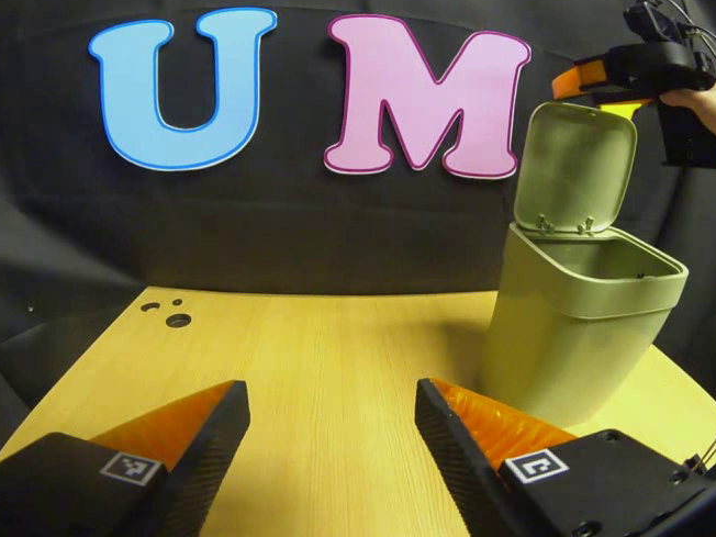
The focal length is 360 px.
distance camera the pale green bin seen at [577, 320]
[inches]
Around 11.4 inches
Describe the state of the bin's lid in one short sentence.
The lid is open and tilted up.
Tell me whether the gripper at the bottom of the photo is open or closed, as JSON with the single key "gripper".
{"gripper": "open"}
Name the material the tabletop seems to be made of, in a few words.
Light wood or wood laminate
